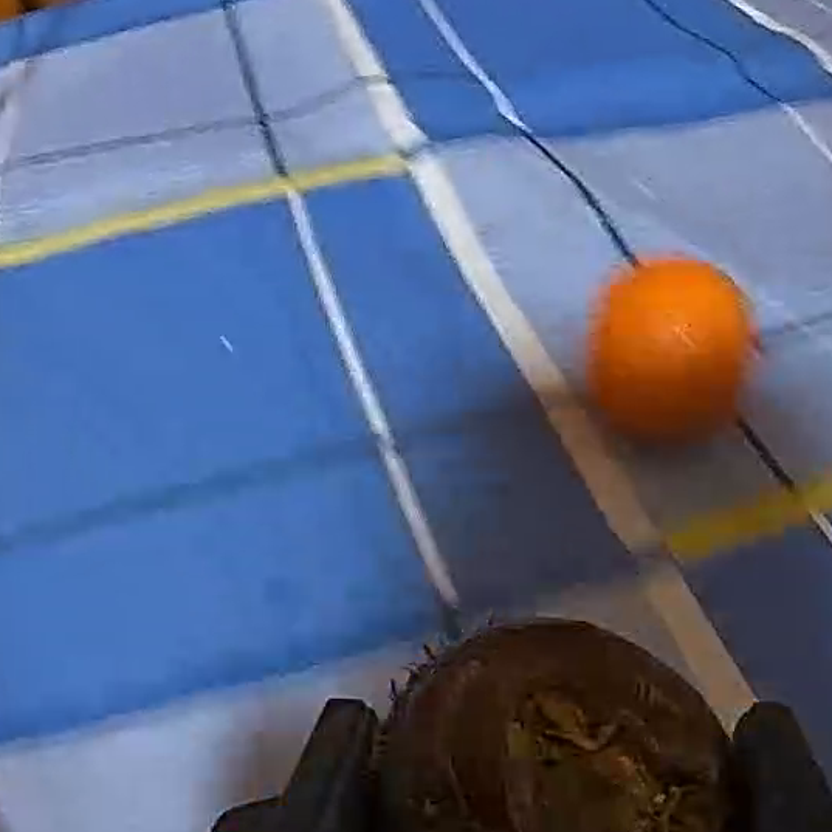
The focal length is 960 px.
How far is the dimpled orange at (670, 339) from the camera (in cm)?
19.7
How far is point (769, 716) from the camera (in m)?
0.110
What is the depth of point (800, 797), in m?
0.093
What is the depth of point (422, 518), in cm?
19.0
